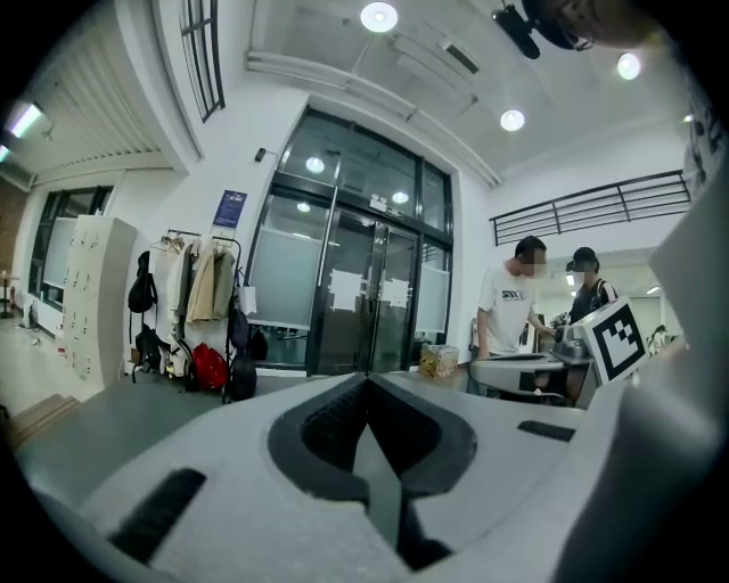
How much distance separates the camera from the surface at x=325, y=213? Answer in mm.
2505
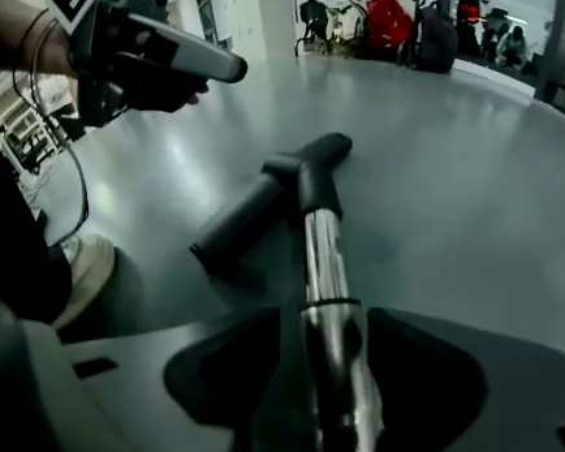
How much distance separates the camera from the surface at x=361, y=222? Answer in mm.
210
